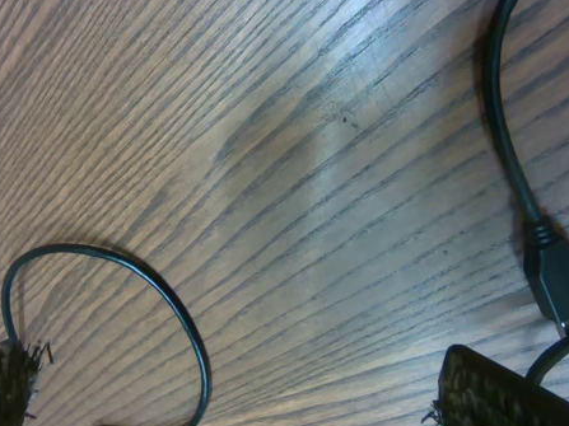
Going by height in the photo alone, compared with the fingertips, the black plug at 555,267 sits higher.
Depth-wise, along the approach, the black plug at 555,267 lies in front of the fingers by 1.6 in.
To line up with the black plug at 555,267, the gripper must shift right.
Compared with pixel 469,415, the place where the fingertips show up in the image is higher.
